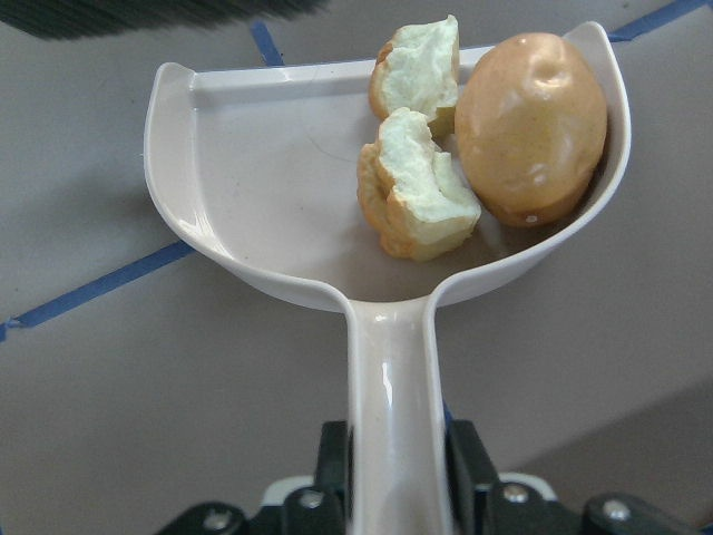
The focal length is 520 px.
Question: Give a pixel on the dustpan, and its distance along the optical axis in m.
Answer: (x=279, y=190), 0.275 m

